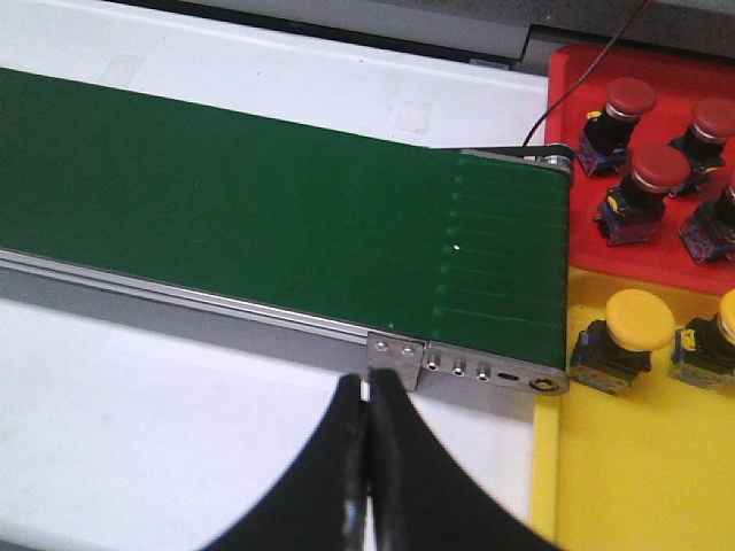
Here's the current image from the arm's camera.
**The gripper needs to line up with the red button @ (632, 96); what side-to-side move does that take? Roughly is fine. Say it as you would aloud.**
nineteen centimetres right

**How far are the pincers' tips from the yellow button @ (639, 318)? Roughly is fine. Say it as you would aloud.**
twenty-five centimetres

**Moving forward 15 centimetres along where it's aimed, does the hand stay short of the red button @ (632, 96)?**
yes

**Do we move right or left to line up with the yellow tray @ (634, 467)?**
right

